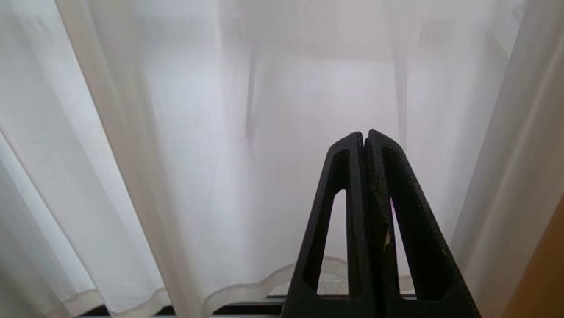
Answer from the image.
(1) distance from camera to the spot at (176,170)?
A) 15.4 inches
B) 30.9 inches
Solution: B
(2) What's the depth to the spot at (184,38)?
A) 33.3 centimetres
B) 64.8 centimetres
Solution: B
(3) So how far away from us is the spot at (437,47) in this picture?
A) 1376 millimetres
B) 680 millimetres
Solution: B
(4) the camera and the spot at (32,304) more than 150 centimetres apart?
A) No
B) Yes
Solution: A
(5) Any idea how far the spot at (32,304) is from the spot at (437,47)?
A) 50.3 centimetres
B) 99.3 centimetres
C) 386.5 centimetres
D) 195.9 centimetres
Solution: B
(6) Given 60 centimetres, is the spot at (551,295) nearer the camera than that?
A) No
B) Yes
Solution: A
